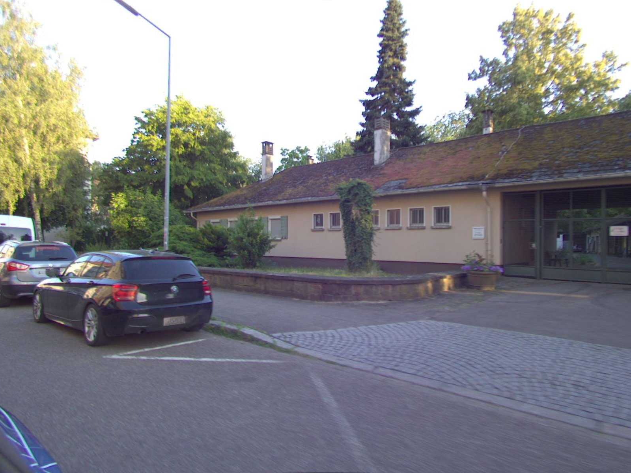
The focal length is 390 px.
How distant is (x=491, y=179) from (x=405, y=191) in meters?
3.24

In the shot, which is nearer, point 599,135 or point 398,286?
point 398,286

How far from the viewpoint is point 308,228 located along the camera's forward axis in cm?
1980

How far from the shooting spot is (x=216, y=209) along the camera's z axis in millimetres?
24097

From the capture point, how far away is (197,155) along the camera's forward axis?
101 ft

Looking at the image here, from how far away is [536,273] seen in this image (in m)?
12.9

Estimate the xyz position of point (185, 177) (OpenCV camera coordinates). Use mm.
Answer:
(-9395, -4200, 28972)

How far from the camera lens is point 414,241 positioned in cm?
1576

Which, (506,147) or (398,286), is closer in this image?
(398,286)

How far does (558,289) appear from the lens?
10.3 metres

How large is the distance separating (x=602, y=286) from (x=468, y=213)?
4788mm

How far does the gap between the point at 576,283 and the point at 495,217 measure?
3290 millimetres

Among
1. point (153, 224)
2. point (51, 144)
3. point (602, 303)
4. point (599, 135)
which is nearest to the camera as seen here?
point (602, 303)

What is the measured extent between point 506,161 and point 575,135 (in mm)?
2777

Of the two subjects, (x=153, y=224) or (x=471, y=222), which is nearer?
(x=471, y=222)

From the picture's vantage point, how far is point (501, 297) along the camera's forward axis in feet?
30.2

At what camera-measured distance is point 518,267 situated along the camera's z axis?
1325 cm

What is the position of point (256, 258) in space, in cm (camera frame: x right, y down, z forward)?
(-242, 89, 1626)

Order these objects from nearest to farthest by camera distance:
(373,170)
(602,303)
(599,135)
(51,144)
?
(602,303), (599,135), (373,170), (51,144)

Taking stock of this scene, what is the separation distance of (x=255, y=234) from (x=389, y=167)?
24.1 ft

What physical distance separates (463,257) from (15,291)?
43.5 ft

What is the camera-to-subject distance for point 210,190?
31.7 metres

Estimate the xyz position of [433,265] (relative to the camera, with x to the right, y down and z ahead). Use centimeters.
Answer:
(462, 109, 1523)
